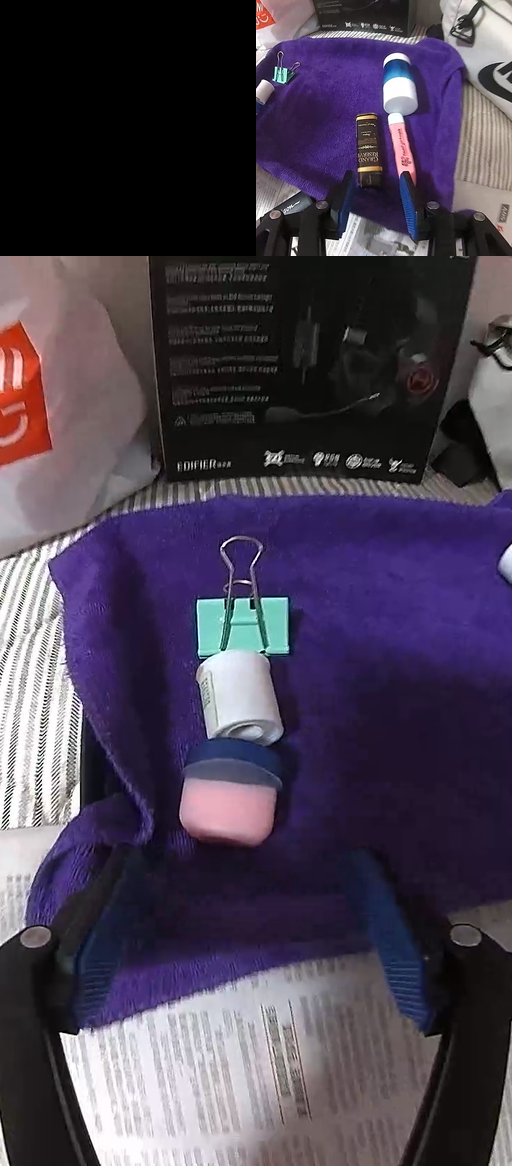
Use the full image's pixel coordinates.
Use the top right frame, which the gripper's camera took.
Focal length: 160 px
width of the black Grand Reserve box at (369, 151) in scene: 22 mm
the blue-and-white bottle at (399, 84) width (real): 34 mm
